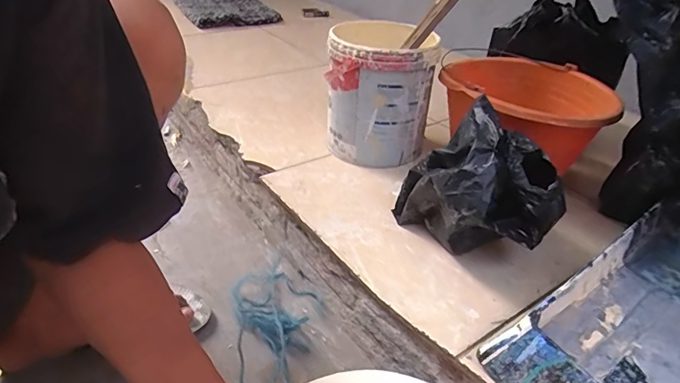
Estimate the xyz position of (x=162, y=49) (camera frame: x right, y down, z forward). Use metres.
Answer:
(-0.171, -0.136, 0.422)

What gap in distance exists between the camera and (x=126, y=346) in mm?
305

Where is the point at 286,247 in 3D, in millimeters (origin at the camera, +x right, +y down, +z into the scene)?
(-85, 90, 699)

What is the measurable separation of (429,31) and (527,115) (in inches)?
6.85

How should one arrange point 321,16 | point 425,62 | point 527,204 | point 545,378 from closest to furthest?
point 545,378, point 527,204, point 425,62, point 321,16

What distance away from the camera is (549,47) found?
2.378 feet

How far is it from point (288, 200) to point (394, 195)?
16.0cm

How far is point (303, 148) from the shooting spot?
30.83 inches

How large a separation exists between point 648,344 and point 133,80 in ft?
1.655

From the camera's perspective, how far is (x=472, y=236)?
51.2 cm

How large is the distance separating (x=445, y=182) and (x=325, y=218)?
184 mm

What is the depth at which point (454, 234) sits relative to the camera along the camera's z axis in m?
0.496

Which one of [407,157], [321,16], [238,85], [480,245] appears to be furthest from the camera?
[321,16]

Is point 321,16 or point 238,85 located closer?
point 238,85

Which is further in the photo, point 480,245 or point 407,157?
point 407,157

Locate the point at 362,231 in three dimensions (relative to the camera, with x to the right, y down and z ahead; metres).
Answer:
(0.030, 0.053, 0.586)

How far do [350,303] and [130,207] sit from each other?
32.5cm

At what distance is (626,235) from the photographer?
49.0 cm

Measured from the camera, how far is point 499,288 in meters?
0.516

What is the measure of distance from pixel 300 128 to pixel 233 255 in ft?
0.908

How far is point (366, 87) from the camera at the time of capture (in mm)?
656

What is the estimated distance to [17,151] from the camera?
247 millimetres
